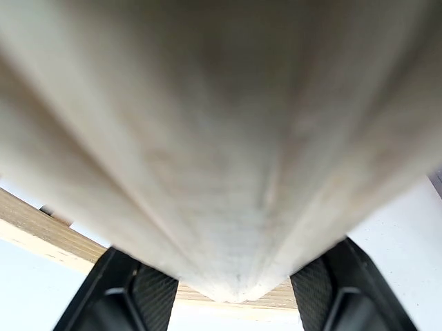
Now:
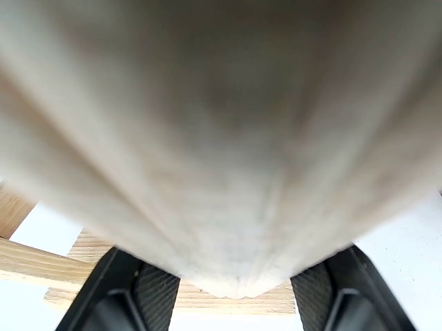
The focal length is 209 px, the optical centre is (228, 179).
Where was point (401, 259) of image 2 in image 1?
[407, 282]
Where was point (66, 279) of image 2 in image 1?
hidden
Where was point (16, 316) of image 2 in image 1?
[65, 291]
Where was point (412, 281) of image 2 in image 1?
[416, 304]
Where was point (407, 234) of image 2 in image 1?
[417, 259]
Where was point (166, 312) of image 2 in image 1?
on the gripper
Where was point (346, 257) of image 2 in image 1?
on the gripper
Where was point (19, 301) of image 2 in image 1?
[70, 279]
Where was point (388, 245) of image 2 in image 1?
[395, 268]
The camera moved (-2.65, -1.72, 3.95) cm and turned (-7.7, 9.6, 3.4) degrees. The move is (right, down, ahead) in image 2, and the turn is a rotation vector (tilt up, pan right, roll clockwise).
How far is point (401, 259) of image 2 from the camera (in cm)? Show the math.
Same point in image 1: (407, 282)
Lens distortion: small
Corrected for the turn = (407, 282) rotated by (7.7, -9.6, -3.4) degrees = (351, 232)
Shift in x = 351 - 401 = -50 px
Pixels from centre = 351 - 228 = 123 px
Depth = (focal length * move right - pixels from centre * move ahead) / shift = (209 * (-2.65) - 123 * 3.95) / (-50) = (-553.85 - 485.85) / (-50) = -1039.7 / (-50) = 20.8 cm
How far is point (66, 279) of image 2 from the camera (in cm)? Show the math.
Same point in image 1: hidden, so can't triangulate
Estimated depth ~ 14.6 cm
